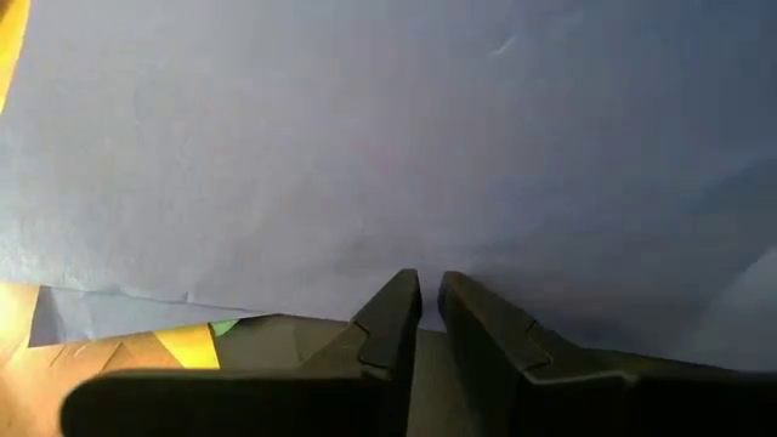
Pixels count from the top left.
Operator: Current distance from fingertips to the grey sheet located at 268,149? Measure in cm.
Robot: About 7.4 centimeters
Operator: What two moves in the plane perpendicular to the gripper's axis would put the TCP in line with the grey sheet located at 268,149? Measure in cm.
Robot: Left by 5.3 centimeters, then up by 3.2 centimeters
